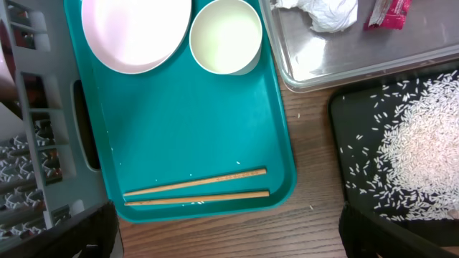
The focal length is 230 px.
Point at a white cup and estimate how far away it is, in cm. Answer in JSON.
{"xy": [226, 31], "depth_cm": 24.1}
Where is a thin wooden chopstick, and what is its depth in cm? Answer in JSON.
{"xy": [247, 174], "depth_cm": 32.7}
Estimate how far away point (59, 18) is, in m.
0.363
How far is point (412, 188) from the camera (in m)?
0.275
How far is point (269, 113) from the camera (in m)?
0.315
